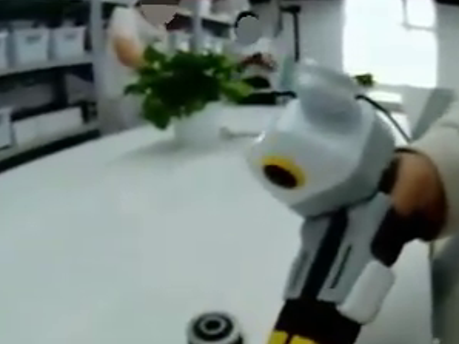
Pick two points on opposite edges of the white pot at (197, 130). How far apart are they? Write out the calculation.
Real span ≈ 13.3 cm
Edges: (173, 124), (219, 124)
Span in pixels = 219 − 173 = 46 px
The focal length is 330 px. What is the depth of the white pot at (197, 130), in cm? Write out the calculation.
Depth = focal length × real span / span in pixels = 330 × 13.3 / 46 = 95.4 cm
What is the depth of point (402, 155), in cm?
19.2
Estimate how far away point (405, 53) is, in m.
4.219
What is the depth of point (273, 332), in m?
0.196
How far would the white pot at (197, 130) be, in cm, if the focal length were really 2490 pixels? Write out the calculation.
Depth = focal length × real span / span in pixels = 2490 × 13.3 / 46 = 719.9 cm
